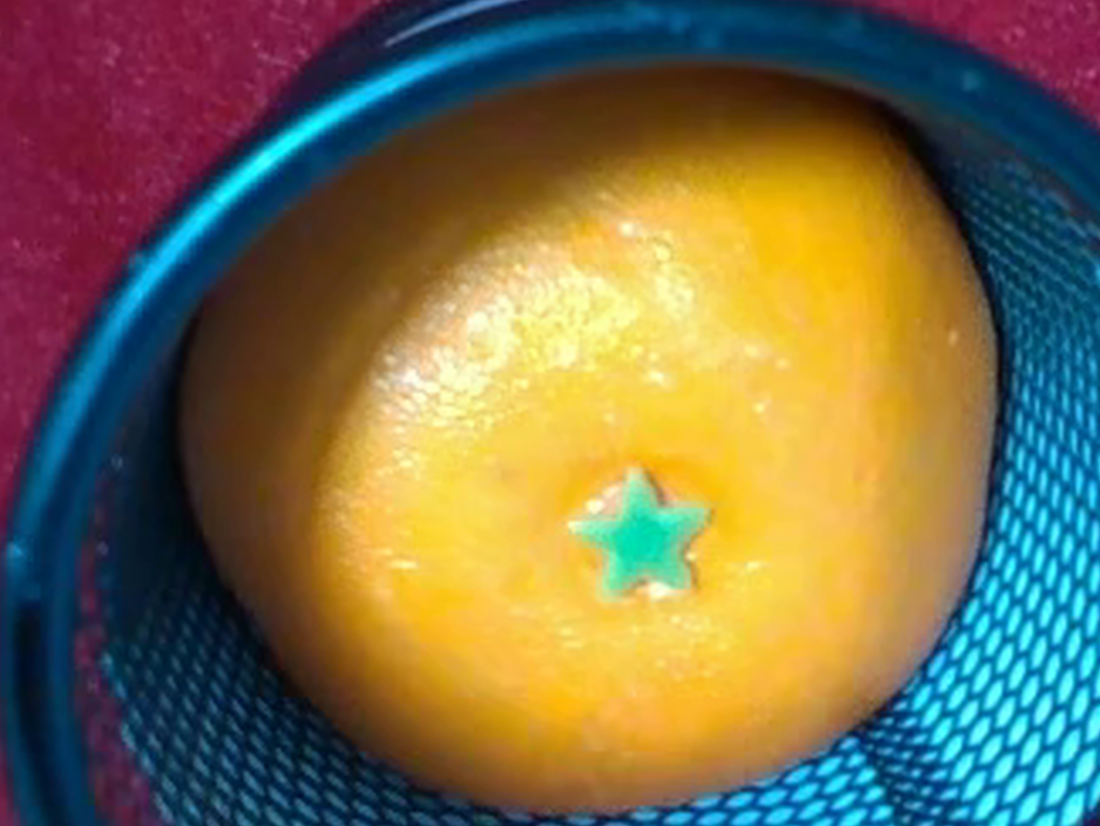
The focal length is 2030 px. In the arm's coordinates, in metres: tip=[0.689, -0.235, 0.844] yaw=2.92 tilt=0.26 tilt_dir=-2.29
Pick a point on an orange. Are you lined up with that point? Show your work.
Orange: at (587, 414)
Spot straight below the gripper: (615, 509)
Gap right in the image ~ -0.002 m
Gap up in the image ~ 0.008 m
Image right, in the arm's axes = (cos(yaw), sin(yaw)) = (cos(2.92), sin(2.92)) = (-0.976, 0.220)
Image up, in the arm's axes = (-sin(yaw), cos(yaw)) = (-0.220, -0.976)
Move = gap right * image right + gap up * image up = -0.002 * (-0.976, 0.220) + 0.008 * (-0.220, -0.976) = (0.000, -0.008) m
New position = tip + move = (0.689, -0.235) + (0.000, -0.008) = (0.689, -0.243) m
Distance to move = sqrt(0.000**2 + (-0.008)**2) = 0.008 m
Lined up (within 0.02 m)? 0.008 < 0.02, so yes
